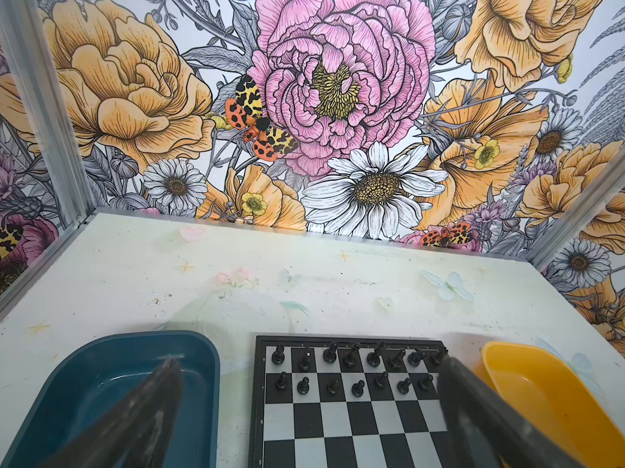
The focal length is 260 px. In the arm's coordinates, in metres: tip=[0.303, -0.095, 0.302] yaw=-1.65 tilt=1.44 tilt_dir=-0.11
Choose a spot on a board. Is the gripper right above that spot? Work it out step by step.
Board: pixel (317, 429)
Where the gripper would land: below the picture
Error right in the picture ≈ 0.070 m
Error up in the picture ≈ 0.084 m
Picture right, in the arm's axes = (cos(yaw), sin(yaw)) = (cos(-1.65), sin(-1.65)) = (-0.079, -0.997)
Picture up, in the arm's axes = (-sin(yaw), cos(yaw)) = (0.997, -0.079)
Move = error right × picture right + error up × picture up = 0.070 × (-0.079, -0.997) + 0.084 × (0.997, -0.079) = (0.078, -0.076) m
Target = tip + move = (0.303, -0.095) + (0.078, -0.076) = (0.381, -0.171) m
Length of the move = √(0.078² + (-0.076)²) = 0.109 m
Lined up (within 0.02 m)? 0.109 ≥ 0.02, so no
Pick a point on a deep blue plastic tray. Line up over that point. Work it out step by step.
Deep blue plastic tray: pixel (108, 366)
Where the gripper would land: below the picture
Error right in the picture ≈ -0.188 m
Error up in the picture ≈ 0.128 m
Picture right, in the arm's axes = (cos(yaw), sin(yaw)) = (cos(-1.65), sin(-1.65)) = (-0.079, -0.997)
Picture up, in the arm's axes = (-sin(yaw), cos(yaw)) = (0.997, -0.079)
Move = error right × picture right + error up × picture up = -0.188 × (-0.079, -0.997) + 0.128 × (0.997, -0.079) = (0.142, 0.177) m
Target = tip + move = (0.303, -0.095) + (0.142, 0.177) = (0.445, 0.082) m
Length of the move = √(0.142² + 0.177²) = 0.227 m
Lined up before the move (within 0.02 m)? 0.227 ≥ 0.02, so no
